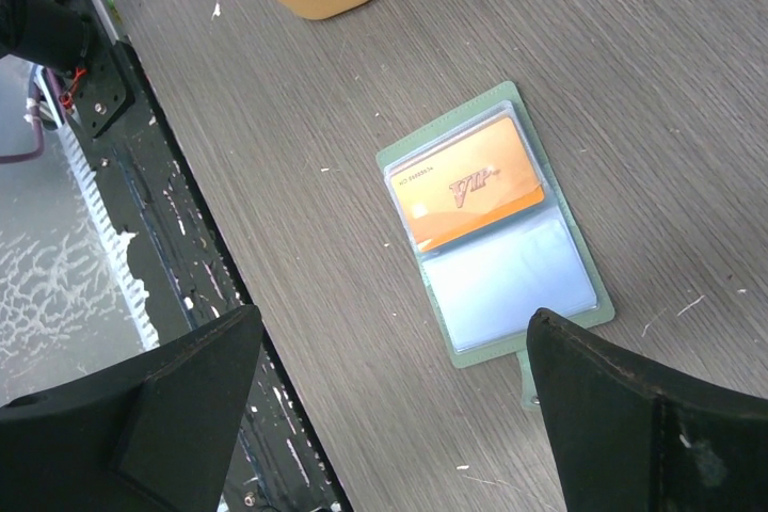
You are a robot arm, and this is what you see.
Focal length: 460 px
- the orange credit card along-axis offset from the gripper tips (meters): 0.136
- left/right shift for the orange credit card (meters; positive means right): 0.045
